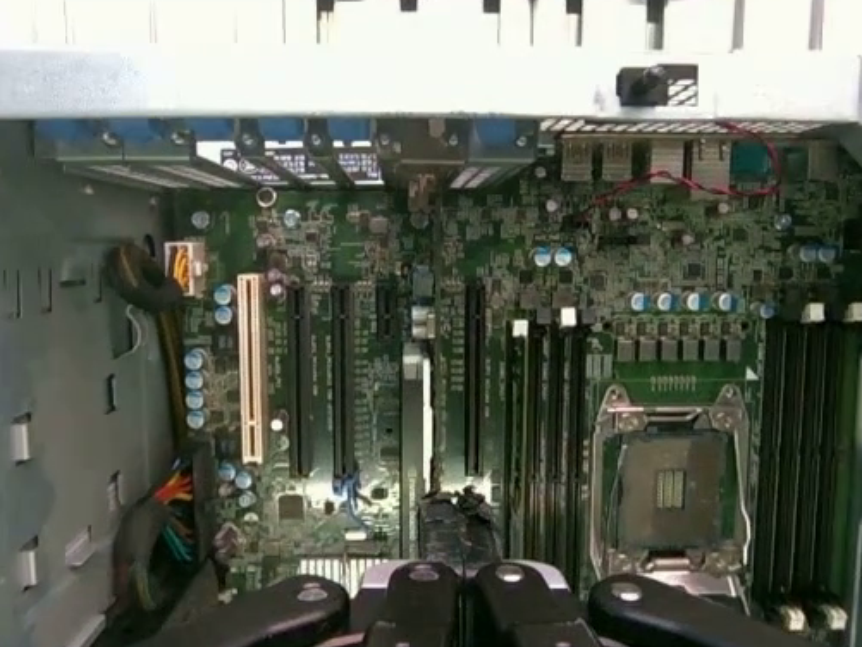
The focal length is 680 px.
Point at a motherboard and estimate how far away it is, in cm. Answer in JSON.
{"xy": [539, 343], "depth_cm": 31.5}
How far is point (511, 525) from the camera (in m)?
0.32
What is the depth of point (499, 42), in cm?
32.4
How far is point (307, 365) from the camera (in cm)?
31.4
